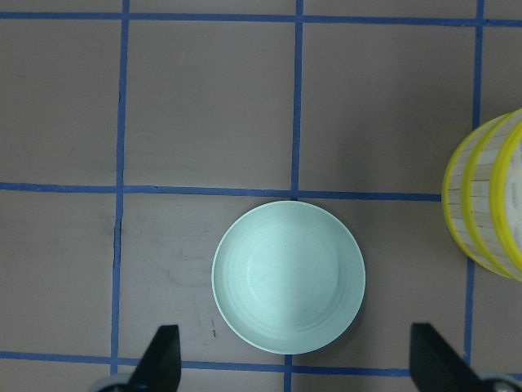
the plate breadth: 7.9 in
